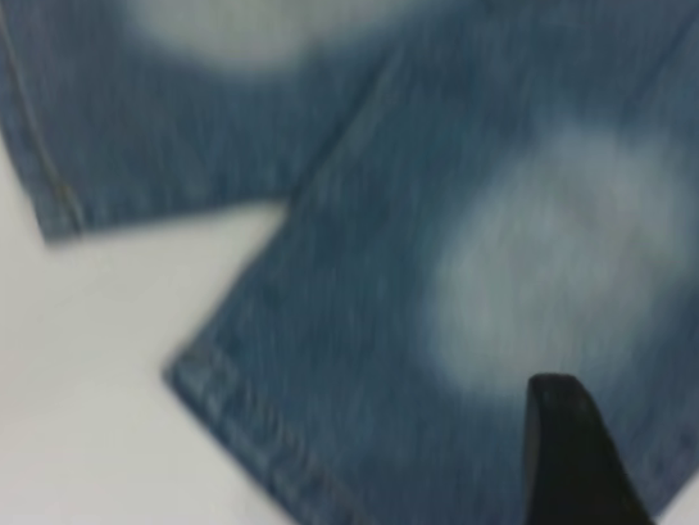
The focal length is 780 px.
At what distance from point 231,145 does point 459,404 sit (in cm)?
16.5

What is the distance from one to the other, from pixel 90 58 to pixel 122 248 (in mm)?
100

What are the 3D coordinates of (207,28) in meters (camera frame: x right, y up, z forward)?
(-0.072, 0.119, 0.403)

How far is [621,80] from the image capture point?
0.393m

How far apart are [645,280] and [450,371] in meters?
0.104

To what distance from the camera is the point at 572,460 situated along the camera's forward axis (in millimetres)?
96

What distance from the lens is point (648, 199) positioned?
378 millimetres

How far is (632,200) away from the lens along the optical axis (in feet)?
1.238

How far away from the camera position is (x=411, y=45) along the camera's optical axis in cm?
40.0

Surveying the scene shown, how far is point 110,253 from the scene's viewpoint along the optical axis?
14.60 inches

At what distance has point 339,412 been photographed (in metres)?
0.350

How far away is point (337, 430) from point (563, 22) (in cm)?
23.4

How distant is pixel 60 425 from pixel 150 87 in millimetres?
165

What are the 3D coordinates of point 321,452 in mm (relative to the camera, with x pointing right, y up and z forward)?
(-12, -83, 345)

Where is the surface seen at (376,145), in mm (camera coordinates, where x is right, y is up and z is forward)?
(13, 57, 380)

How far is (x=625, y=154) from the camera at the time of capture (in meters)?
0.383

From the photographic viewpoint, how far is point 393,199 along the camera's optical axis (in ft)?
1.222

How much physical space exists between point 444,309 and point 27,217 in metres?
0.198
